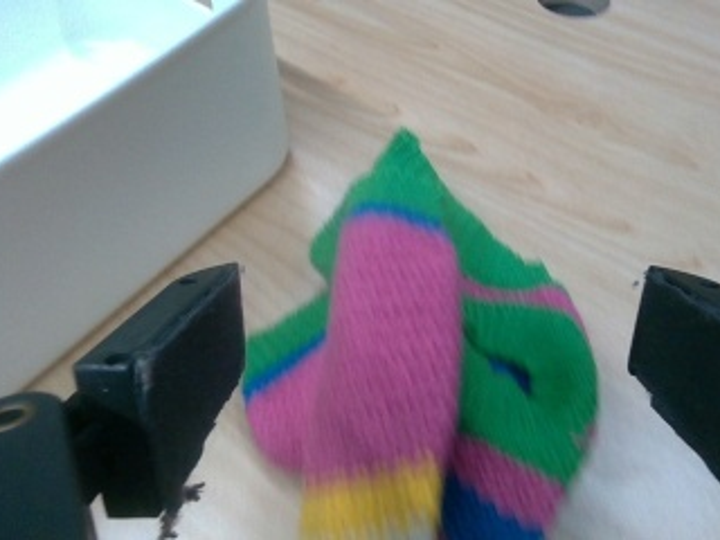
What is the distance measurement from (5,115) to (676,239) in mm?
371

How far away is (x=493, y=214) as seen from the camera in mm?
236

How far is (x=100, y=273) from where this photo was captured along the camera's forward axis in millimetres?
189

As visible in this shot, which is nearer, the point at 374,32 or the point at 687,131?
the point at 687,131

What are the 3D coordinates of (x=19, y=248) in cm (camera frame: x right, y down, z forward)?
(-10.4, -0.7, 15.5)

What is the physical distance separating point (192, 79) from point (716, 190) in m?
0.25

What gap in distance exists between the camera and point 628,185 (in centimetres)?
24.1

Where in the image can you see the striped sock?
(419, 372)

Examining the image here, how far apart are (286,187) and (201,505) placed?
0.485 feet

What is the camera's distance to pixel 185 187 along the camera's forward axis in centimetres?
20.1

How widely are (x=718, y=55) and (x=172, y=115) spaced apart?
32.5 centimetres

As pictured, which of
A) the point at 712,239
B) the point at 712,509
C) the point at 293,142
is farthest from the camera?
the point at 293,142

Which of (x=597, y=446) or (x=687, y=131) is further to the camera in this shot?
(x=687, y=131)

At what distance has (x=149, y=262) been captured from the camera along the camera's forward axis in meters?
0.21

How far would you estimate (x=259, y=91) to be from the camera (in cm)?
20.4

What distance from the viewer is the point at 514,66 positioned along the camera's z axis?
297 mm

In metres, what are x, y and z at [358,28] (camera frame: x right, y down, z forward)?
(0.000, -0.162, 0.326)

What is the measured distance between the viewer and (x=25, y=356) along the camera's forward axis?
186 millimetres
